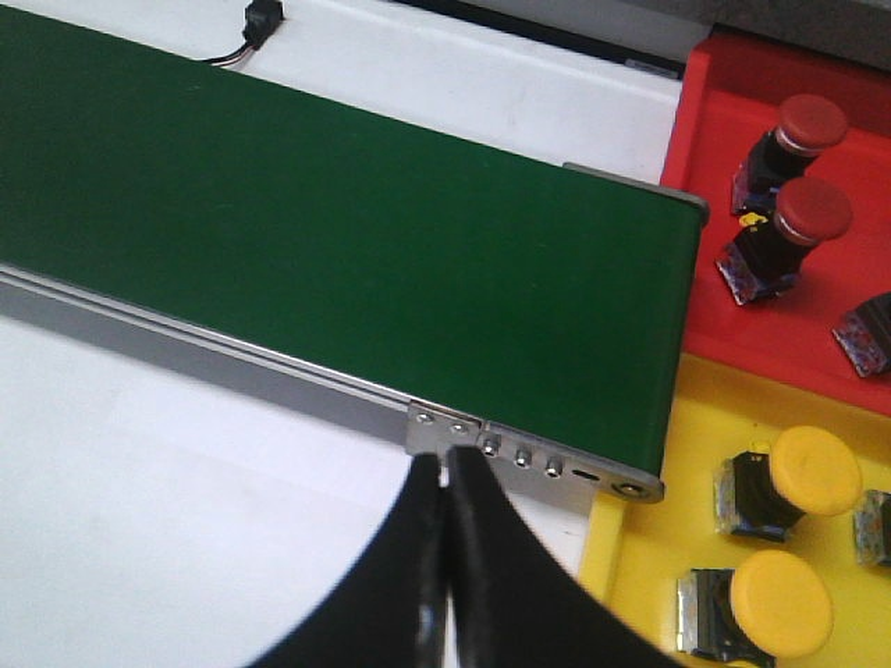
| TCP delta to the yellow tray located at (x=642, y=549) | right: 95 mm, down: 154 mm, forward: 181 mm |
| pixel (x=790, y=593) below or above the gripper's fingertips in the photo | below |
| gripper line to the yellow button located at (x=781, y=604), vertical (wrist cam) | down: 120 mm |
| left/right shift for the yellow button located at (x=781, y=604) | right: 123 mm |
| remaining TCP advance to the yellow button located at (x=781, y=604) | 107 mm |
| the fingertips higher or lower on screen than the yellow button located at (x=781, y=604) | higher |
